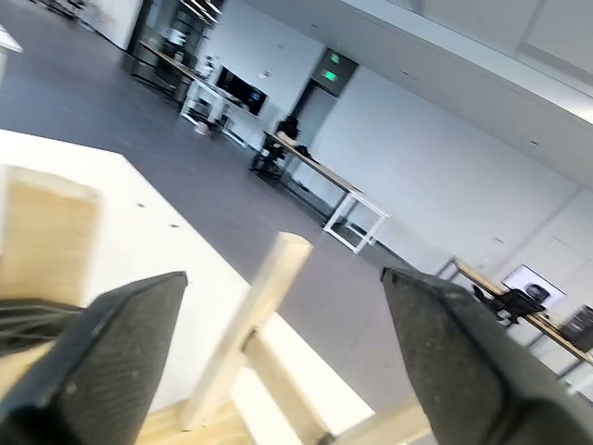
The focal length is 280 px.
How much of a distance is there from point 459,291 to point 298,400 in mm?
168

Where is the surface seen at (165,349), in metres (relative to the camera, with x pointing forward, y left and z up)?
(0.087, 0.039, -0.032)

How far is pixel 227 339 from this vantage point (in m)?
0.226

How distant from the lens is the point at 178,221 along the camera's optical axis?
58.2 cm

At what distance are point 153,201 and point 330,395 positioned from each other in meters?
0.499

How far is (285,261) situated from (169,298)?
11.5 cm

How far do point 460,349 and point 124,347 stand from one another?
0.076m

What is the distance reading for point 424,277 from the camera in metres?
0.081

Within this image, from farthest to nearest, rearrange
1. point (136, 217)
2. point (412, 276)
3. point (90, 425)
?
1. point (136, 217)
2. point (412, 276)
3. point (90, 425)

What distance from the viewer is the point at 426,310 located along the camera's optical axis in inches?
2.82

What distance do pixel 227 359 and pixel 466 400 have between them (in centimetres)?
20.3

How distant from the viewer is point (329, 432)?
0.628 ft

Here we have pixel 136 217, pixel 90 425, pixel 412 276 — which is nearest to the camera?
pixel 90 425

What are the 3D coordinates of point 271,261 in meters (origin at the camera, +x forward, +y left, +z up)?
(0.198, 0.016, -0.012)

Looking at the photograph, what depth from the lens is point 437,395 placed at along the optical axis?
0.223 ft

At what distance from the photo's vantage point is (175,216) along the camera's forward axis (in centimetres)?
59.1

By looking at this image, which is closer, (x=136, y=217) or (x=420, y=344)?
(x=420, y=344)

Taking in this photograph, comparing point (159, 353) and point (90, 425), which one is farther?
point (159, 353)

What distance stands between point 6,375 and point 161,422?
13.5 cm

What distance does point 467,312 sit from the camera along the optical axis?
2.51 inches

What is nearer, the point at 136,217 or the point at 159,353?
the point at 159,353

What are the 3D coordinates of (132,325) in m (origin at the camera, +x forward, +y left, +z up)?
(0.068, 0.039, -0.020)

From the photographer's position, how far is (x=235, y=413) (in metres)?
0.309
